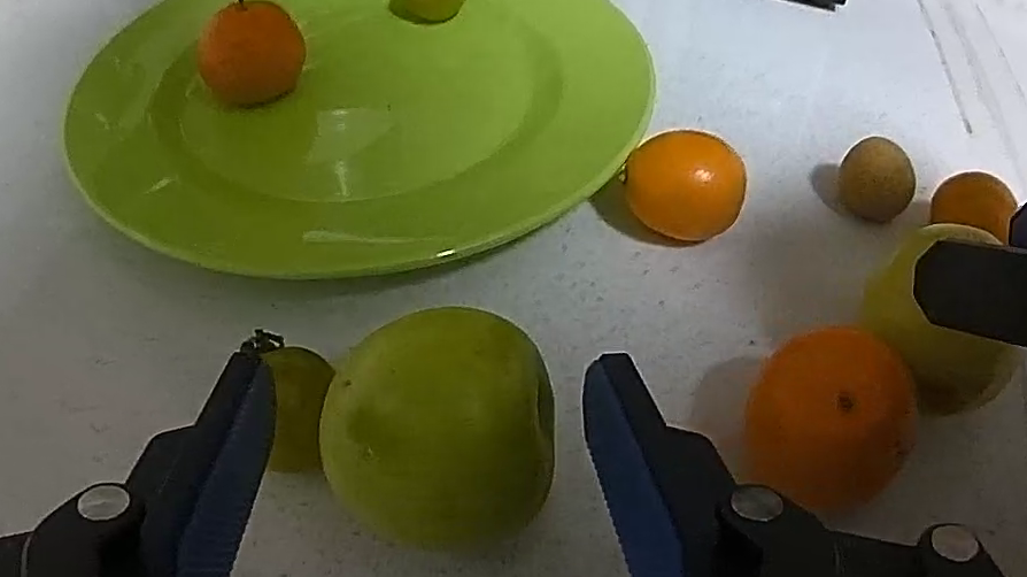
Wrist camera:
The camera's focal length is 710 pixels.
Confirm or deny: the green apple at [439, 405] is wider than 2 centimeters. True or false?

True.

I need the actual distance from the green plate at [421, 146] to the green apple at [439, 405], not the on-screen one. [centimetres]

Roughly 13.1 centimeters.

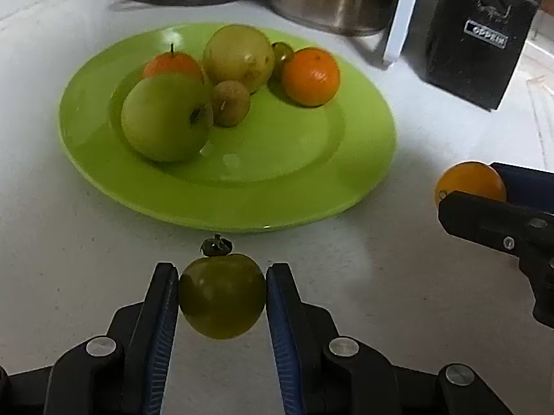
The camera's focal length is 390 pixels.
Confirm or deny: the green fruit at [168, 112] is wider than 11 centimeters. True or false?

False.

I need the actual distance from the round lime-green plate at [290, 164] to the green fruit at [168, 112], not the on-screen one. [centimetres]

Roughly 8.0 centimeters.

